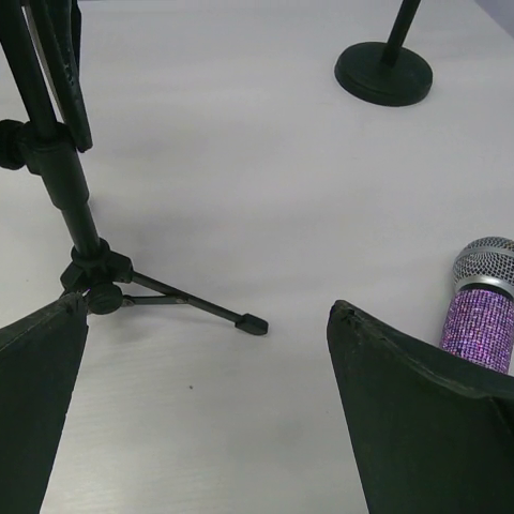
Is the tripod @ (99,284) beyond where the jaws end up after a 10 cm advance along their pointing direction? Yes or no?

no

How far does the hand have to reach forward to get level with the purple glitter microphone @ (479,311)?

~6.6 cm

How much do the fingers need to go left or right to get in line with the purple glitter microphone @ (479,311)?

17.7 cm to the right

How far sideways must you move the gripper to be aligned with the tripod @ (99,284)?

6.5 cm to the left

